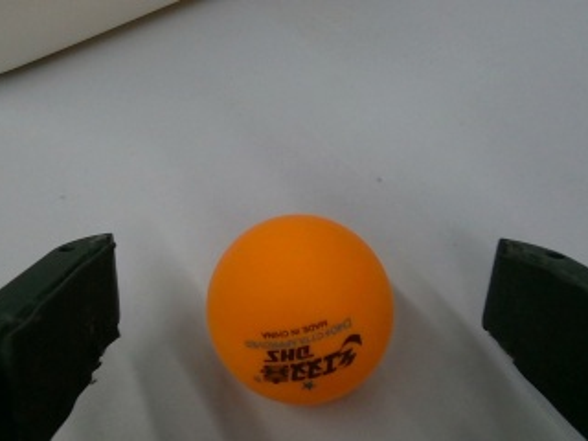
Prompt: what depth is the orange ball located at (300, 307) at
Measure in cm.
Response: 7.2cm, roughly.

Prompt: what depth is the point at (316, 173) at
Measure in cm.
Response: 13.6cm, roughly.

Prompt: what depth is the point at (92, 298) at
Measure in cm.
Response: 6.3cm, roughly.

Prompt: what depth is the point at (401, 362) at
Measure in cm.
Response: 10.4cm, roughly.

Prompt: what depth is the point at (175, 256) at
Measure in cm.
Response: 11.8cm, roughly.

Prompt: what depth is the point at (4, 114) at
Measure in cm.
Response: 14.9cm, roughly.

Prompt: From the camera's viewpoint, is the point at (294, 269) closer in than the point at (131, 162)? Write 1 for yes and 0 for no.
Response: 1

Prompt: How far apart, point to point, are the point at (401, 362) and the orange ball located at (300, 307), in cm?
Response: approx 4.6cm

